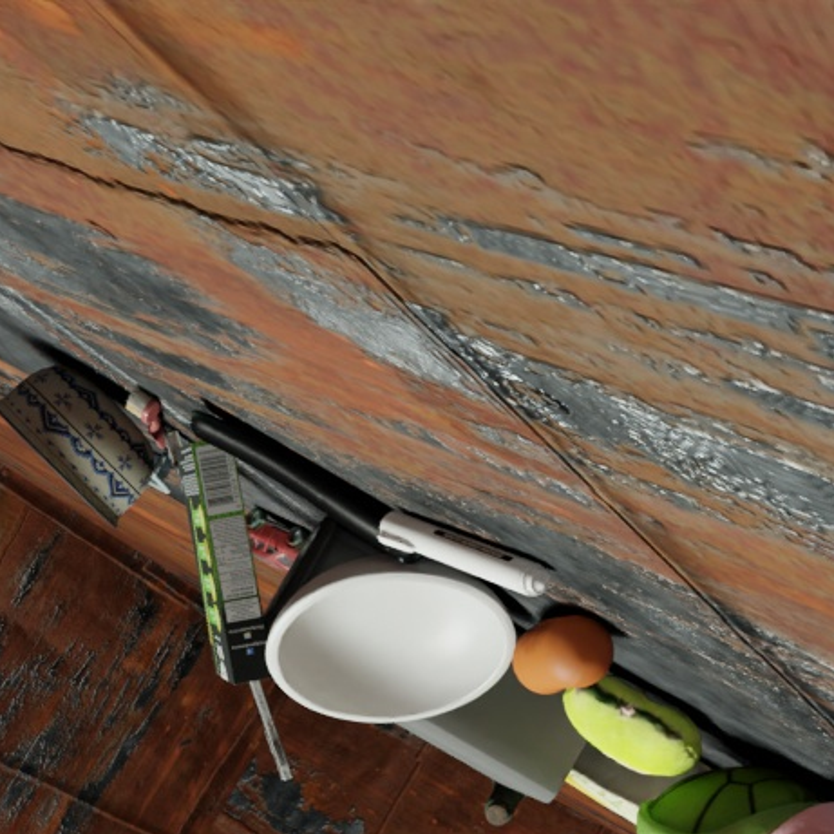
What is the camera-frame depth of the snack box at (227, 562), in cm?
103.6
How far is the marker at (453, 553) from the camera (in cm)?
84.5
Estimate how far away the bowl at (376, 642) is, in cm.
100.3
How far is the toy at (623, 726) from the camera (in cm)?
103.1
